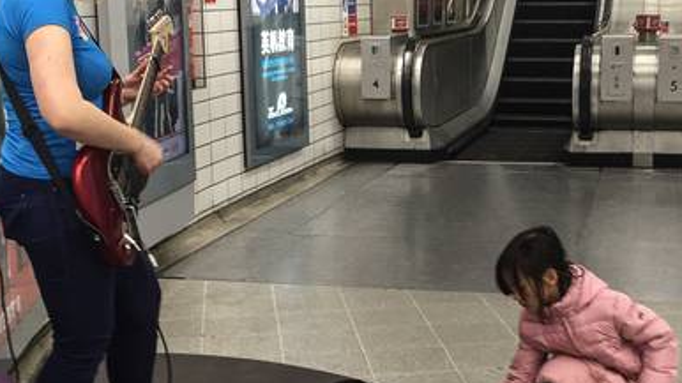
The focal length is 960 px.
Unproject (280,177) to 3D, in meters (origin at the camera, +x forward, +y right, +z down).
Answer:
(7.17, -0.45, -0.11)

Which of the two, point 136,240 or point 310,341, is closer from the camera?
point 136,240

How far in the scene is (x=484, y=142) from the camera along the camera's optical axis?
925 centimetres

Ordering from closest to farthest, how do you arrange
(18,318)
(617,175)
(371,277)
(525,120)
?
(18,318)
(371,277)
(617,175)
(525,120)

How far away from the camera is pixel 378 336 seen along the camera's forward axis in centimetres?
394

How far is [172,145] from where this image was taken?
5.07 meters

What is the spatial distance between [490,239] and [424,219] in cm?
66

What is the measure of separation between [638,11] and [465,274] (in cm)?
683

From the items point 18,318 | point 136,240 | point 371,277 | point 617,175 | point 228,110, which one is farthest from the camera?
point 617,175

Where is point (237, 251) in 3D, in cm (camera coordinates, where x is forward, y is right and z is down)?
(534, -57, 33)

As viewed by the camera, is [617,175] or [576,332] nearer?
[576,332]

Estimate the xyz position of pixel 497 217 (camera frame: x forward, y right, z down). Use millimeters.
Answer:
(6083, 995, 168)

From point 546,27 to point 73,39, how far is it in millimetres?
9719

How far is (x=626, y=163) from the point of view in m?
8.05

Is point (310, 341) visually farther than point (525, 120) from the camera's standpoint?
No

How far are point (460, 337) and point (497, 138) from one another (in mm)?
5721

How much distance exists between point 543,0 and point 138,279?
10.0 m

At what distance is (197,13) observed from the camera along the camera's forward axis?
5.68 metres

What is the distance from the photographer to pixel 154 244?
5130 millimetres

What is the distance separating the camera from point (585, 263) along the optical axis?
5.00 m

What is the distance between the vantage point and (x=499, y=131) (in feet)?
32.2

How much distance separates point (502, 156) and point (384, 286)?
4.07 meters

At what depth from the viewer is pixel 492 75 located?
34.4 ft
